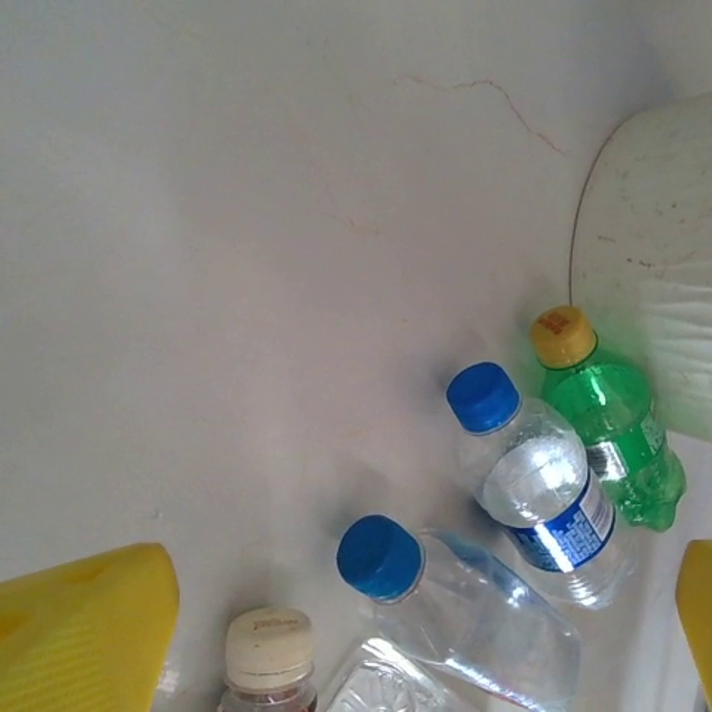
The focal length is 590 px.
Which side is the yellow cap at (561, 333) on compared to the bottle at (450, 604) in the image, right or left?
right
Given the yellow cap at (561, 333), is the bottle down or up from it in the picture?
down
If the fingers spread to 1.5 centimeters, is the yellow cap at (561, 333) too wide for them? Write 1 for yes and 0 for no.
1
